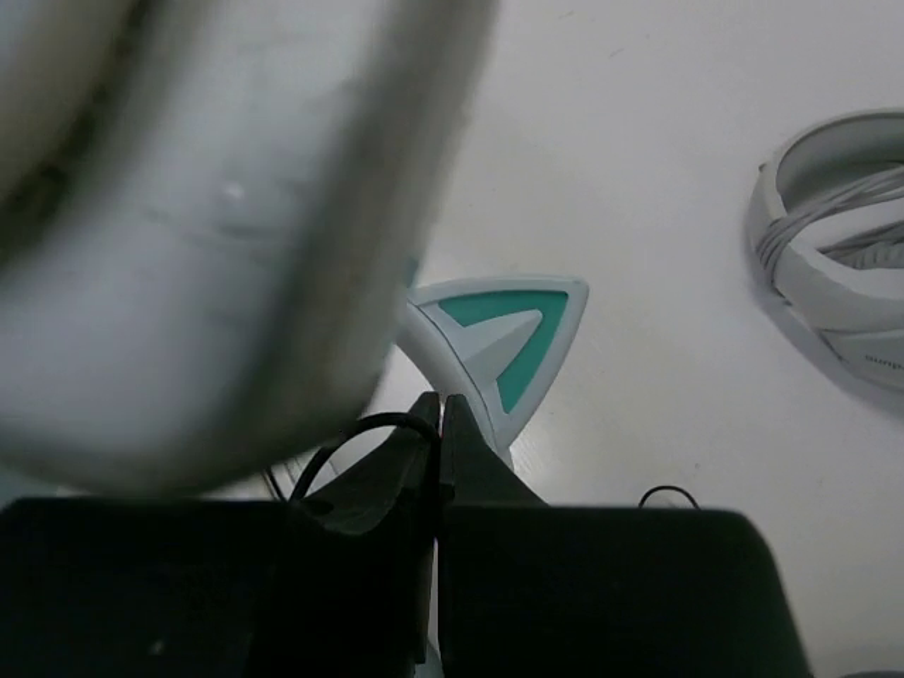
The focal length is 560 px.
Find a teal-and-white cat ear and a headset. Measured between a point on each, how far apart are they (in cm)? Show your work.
Teal-and-white cat ear: pixel (488, 339), depth ~ 15.2 cm
Headset: pixel (827, 204), depth ~ 33.2 cm
Offset in the image plane ~ 22.8 cm
Depth offset = 33.2 - 15.2 = 18.0 cm
Straight-line distance = sqrt(offset in the image plane**2 + depth offset**2) = sqrt(22.8**2 + 18.0**2) = 29.0 cm
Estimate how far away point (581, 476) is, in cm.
35.3
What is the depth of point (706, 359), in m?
0.373
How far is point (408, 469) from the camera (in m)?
0.092
